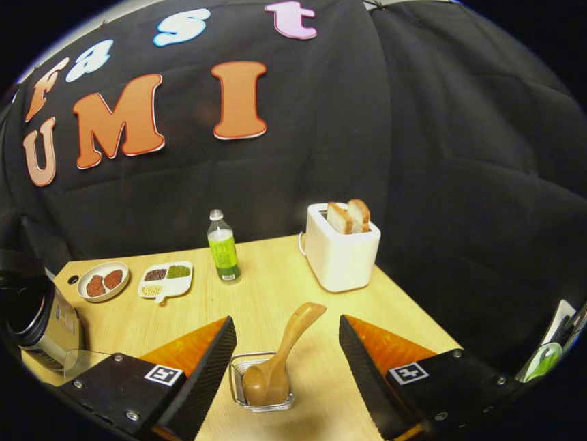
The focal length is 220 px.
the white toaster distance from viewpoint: 0.423 meters
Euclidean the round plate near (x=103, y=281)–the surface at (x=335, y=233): 0.693 meters
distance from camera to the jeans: Jeans not found
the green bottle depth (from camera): 0.480 meters
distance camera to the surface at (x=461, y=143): 0.490 meters
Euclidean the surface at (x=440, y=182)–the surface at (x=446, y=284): 0.398 meters
